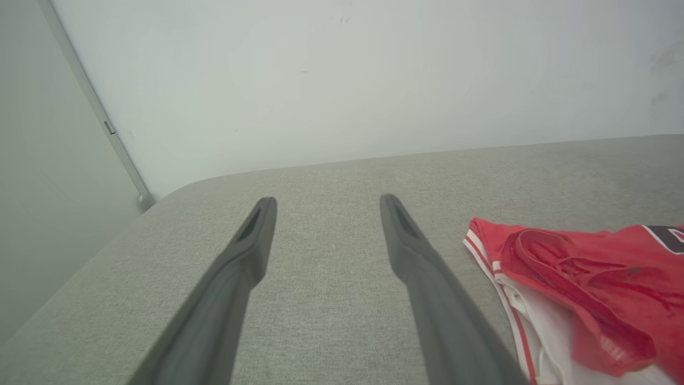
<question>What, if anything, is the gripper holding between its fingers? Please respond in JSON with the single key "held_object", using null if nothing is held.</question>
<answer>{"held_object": null}</answer>
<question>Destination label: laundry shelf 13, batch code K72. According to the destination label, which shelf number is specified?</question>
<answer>The label specifies shelf 13.</answer>
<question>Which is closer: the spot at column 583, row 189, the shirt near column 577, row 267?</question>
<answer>shirt near column 577, row 267</answer>
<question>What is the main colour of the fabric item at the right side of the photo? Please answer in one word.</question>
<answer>Red</answer>
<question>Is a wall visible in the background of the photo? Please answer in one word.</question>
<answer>Yes</answer>
